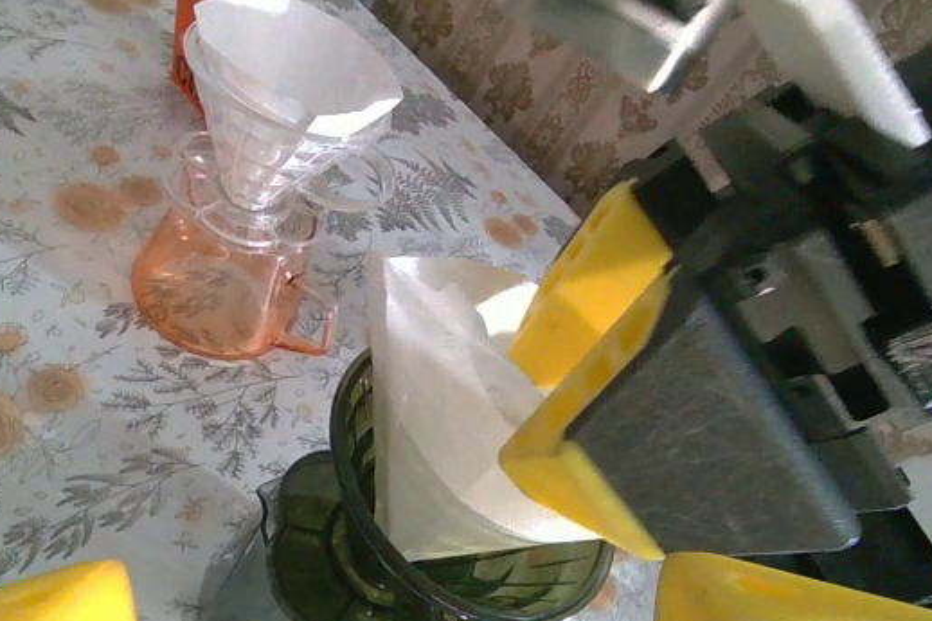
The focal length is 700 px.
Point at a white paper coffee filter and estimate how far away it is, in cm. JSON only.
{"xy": [294, 60], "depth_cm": 34.7}
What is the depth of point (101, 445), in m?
0.357
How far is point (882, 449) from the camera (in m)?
0.126
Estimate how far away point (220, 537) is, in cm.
35.5
